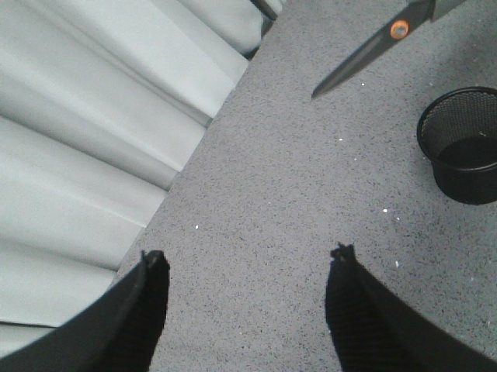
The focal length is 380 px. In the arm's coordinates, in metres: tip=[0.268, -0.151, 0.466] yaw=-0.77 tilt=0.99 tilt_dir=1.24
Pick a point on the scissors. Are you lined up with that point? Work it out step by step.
Scissors: at (382, 36)
Going straight down, the gripper lands at: (428, 353)
Offset right in the picture ≈ 0.043 m (as if seen from straight overhead; perspective puts the point's pixel left of the landing spot)
Offset up in the picture ≈ 0.164 m
Picture right, in the arm's axes = (cos(yaw), sin(yaw)) = (cos(-0.77), sin(-0.77)) = (0.718, -0.696)
Picture up, in the arm's axes = (-sin(yaw), cos(yaw)) = (0.696, 0.718)
Move = offset right × picture right + offset up × picture up = 0.043 × (0.718, -0.696) + 0.164 × (0.696, 0.718) = (0.145, 0.088) m
Target = tip + move = (0.268, -0.151) + (0.145, 0.088) = (0.413, -0.063) m
Length of the move = √(0.145² + 0.088²) = 0.170 m
Lined up (within 0.02 m)? 0.170 ≥ 0.02, so no
